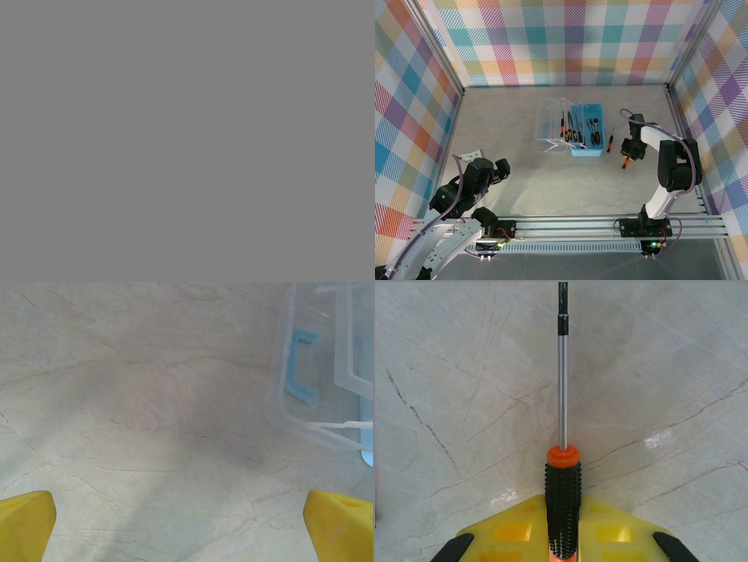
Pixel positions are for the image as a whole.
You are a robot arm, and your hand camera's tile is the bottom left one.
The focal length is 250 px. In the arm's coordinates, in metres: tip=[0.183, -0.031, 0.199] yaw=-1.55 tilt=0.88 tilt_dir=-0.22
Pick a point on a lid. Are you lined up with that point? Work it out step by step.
Lid: at (279, 385)
Going straight down, the gripper lands at: (129, 509)
Error right in the image ~ 0.208 m
Error up in the image ~ 0.170 m
Image right, in the arm's axes = (cos(yaw), sin(yaw)) = (cos(-1.55), sin(-1.55)) = (0.021, -1.000)
Image up, in the arm's axes = (-sin(yaw), cos(yaw)) = (1.000, 0.021)
Move = error right * image right + error up * image up = 0.208 * (0.021, -1.000) + 0.170 * (1.000, 0.021) = (0.174, -0.204) m
New position = tip + move = (0.183, -0.031) + (0.174, -0.204) = (0.357, -0.235) m
Distance to move = sqrt(0.174**2 + (-0.204)**2) = 0.268 m
Lined up (within 0.02 m)? 0.268 >= 0.02, so no
